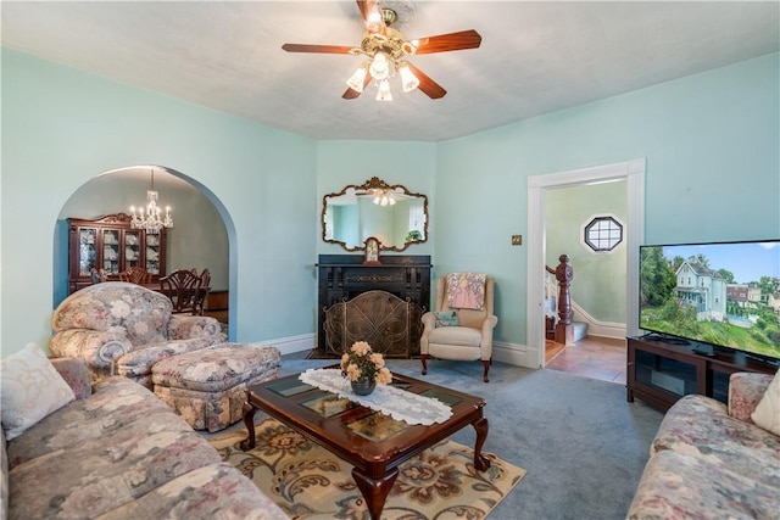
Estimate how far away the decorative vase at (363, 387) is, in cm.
209.0
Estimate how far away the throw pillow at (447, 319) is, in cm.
415.2
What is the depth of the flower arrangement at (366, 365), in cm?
207.8
